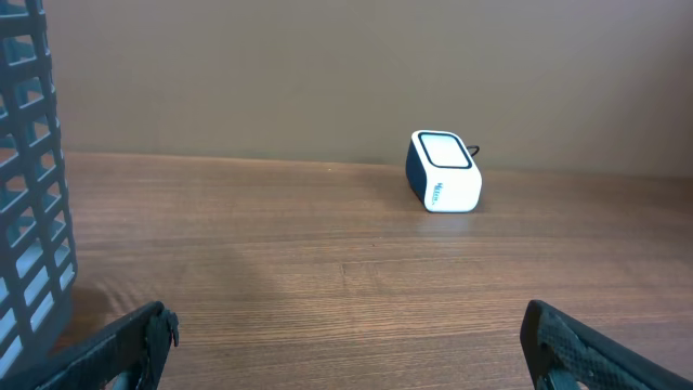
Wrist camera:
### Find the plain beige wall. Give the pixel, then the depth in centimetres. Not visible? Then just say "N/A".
x=324, y=65, 57.3 cm

